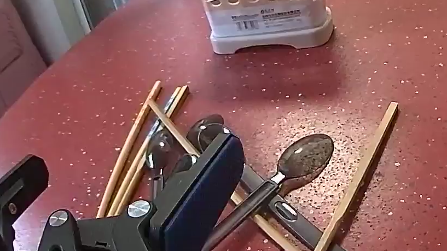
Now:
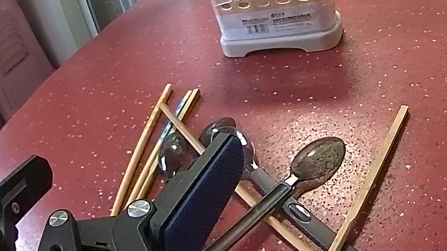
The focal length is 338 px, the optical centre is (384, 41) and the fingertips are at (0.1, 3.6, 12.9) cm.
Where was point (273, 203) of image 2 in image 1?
[259, 201]
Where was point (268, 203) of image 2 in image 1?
[254, 201]
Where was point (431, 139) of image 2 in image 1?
[421, 136]
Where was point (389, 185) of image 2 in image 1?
[377, 183]
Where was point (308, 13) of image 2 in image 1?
[298, 9]
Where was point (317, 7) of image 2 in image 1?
[306, 3]
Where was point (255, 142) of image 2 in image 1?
[244, 139]
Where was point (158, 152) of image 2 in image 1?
[146, 149]
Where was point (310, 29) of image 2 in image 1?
[300, 25]
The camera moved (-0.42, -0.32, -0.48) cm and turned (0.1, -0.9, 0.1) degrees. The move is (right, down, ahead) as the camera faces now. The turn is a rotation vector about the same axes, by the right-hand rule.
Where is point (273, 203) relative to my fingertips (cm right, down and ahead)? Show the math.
Match in image 1: (259, 201)
Lens distortion: too large to triangulate
Depth ≈ 19.6 cm
Right of the camera ≈ -7.3 cm
Down from the camera ≈ 10.7 cm
From the fingertips = (right, down, depth) − fingertips = (-7.3, 10.7, 19.6) − (0.1, 3.6, 12.9) = (-7.4, 7.1, 6.7) cm
Is that point where the fingertips would close? no
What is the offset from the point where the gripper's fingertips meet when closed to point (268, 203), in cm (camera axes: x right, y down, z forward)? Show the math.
Match in image 1: (254, 201)
Lens distortion: too large to triangulate
Depth ≈ 19.5 cm
Right of the camera ≈ -7.6 cm
Down from the camera ≈ 10.7 cm
From the fingertips = (right, down, depth) − fingertips = (-7.6, 10.7, 19.5) − (0.1, 3.6, 12.9) = (-7.7, 7.1, 6.6) cm
Is that point where the fingertips would close? no
